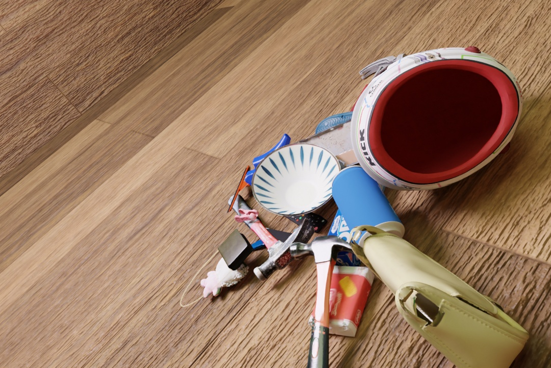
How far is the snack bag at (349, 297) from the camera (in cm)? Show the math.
Opposite edges: (354, 266), (344, 336)
Real size: about 11.4 cm
Size in pixels = sqrt((354 - 344)^2 + (336 - 266)^2) = 71 px
Focal length: about 470 px
Depth = focal length * real size / size in pixels = 470 * 11.4 / 71 = 75.5 cm
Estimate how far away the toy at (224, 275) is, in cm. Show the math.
Opposite edges: (203, 296), (248, 266)
Real size: about 10.9 cm
Size in pixels = sqrt((248 - 203)^2 + (296 - 266)^2) = 54 px
Depth = focal length * real size / size in pixels = 470 * 10.9 / 54 = 94.9 cm
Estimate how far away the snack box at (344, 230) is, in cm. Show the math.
Opposite edges: (379, 185), (354, 266)
Real size: about 15.8 cm
Size in pixels = sqrt((379 - 354)^2 + (266 - 185)^2) = 85 px
Depth = focal length * real size / size in pixels = 470 * 15.8 / 85 = 87.4 cm
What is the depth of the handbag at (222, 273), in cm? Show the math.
Opposite edges: (243, 234), (180, 306)
Real size: about 18.6 cm
Size in pixels = sqrt((243 - 180)^2 + (306 - 234)^2) = 96 px
Depth = focal length * real size / size in pixels = 470 * 18.6 / 96 = 91.1 cm
